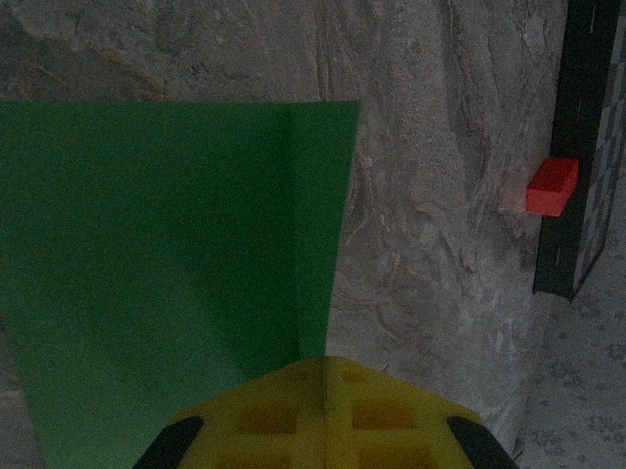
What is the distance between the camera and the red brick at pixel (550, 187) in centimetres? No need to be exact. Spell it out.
thirty-six centimetres

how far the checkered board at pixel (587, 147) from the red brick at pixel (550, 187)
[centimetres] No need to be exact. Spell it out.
seven centimetres

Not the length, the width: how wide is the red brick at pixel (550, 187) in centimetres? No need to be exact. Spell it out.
four centimetres

